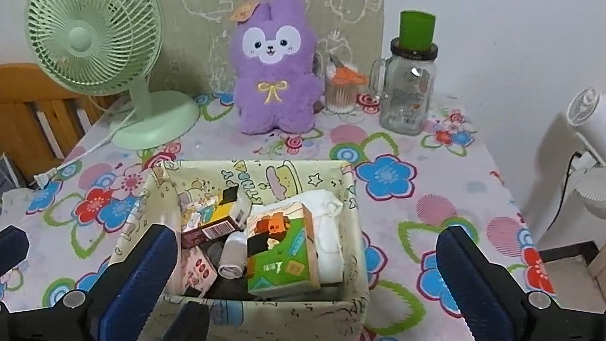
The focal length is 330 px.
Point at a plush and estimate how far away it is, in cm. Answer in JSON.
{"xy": [273, 73], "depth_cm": 49.2}
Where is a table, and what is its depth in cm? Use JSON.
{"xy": [448, 176], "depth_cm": 43.6}
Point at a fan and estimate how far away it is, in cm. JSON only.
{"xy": [91, 25], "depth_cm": 33.9}
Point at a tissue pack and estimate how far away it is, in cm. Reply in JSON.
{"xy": [284, 255], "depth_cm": 24.7}
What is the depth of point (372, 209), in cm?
39.4
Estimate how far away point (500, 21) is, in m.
0.533
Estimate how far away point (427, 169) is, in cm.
45.1
